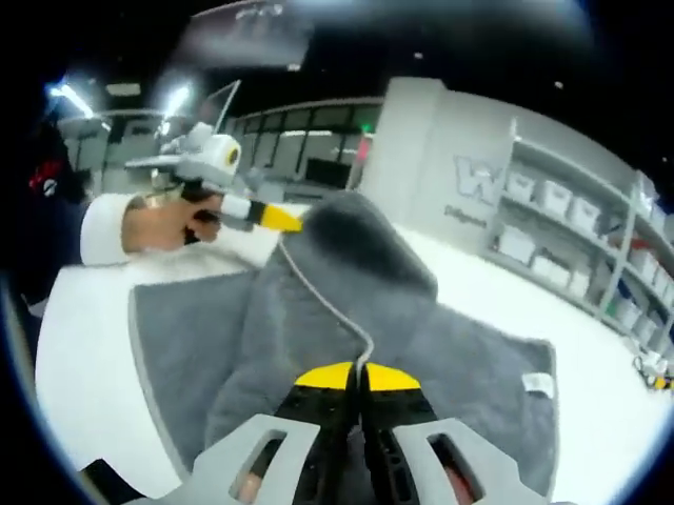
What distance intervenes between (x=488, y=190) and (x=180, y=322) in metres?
2.807

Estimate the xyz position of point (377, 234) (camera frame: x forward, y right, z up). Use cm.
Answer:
(25.7, 3.1, 2.9)

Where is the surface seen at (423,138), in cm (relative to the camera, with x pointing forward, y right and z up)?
(238.8, 92.1, 152.5)

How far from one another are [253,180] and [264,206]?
2450 mm

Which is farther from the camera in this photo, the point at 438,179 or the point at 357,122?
the point at 357,122

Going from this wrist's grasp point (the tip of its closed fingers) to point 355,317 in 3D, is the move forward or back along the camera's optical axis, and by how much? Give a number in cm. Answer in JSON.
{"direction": "forward", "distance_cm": 8.1}

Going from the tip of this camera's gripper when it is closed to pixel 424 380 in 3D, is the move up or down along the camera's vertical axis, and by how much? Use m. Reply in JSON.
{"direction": "down", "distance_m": 0.050}

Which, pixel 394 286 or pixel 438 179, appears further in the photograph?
pixel 438 179

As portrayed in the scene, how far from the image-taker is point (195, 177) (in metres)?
0.200

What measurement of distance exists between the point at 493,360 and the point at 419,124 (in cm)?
293.1

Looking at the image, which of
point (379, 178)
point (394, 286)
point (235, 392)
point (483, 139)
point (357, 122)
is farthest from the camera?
point (357, 122)

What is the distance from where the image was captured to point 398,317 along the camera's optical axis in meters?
0.228

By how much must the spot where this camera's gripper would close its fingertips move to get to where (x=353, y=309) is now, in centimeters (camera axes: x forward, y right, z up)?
(8.7, -0.9, 0.6)

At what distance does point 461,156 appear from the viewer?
7.298 ft

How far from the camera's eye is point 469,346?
8.58 inches

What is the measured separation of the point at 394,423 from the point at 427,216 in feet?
9.078

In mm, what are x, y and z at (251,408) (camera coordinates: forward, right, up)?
(100, -59, -89)

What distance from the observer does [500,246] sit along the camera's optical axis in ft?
6.243

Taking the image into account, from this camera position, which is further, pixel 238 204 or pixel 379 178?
pixel 379 178

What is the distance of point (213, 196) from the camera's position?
20.0 centimetres

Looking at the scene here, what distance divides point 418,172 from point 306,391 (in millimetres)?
2836

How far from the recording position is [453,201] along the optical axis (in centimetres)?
239.8

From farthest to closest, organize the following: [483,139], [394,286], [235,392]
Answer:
[483,139], [394,286], [235,392]

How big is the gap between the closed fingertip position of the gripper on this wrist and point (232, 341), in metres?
0.109

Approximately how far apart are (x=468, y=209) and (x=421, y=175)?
71.1cm

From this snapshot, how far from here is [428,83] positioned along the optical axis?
2.137 m

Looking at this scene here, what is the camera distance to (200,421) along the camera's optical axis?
8.2 centimetres
